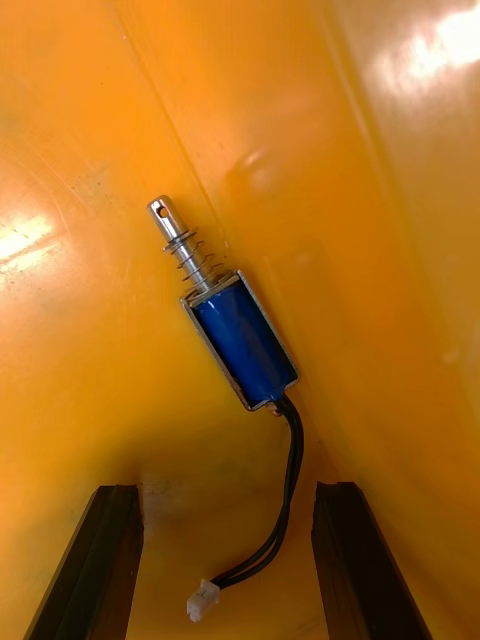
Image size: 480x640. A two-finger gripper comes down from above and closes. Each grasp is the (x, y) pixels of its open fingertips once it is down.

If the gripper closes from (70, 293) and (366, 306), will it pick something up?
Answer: Yes

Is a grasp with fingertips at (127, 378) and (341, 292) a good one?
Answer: Yes

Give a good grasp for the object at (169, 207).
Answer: [[146, 339], [282, 257]]

